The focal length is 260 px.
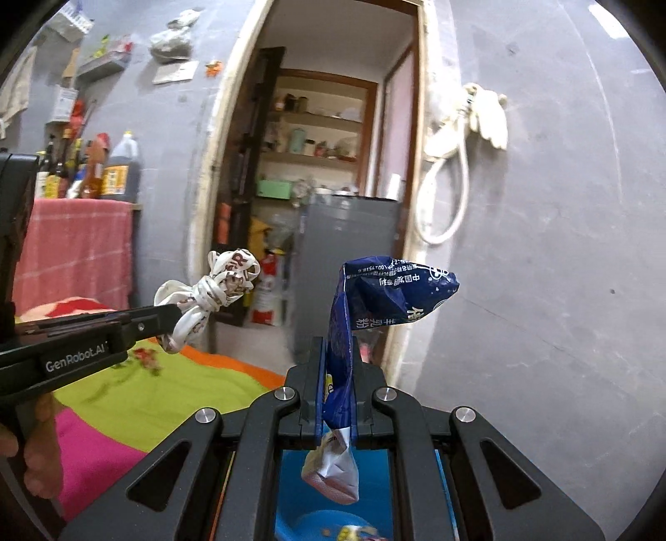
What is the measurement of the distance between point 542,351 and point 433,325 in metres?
0.488

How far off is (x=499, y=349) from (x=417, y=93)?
37.06 inches

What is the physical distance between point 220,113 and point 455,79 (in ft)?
2.849

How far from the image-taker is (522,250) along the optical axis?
49.0 centimetres

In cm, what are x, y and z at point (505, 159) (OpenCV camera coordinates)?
(48.5, -32.8, 52.9)

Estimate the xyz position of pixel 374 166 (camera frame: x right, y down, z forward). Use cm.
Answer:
(34.7, -86.2, 184.0)

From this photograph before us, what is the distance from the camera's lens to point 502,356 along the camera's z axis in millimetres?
513

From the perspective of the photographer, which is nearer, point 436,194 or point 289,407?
point 289,407

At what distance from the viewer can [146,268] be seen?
2.273ft

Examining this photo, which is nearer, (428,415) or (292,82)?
(428,415)

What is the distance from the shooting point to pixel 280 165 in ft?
6.304

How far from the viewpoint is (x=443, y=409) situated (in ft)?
2.326

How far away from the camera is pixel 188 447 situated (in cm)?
4.8

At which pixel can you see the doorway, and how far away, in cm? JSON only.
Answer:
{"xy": [316, 167], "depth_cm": 197.3}

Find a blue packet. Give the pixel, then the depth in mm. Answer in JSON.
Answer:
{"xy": [387, 291], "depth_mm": 112}

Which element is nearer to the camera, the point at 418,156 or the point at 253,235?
the point at 418,156

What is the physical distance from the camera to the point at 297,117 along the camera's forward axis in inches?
71.42

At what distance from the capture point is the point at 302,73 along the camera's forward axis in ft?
5.402

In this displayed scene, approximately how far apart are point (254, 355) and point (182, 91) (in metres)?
1.271
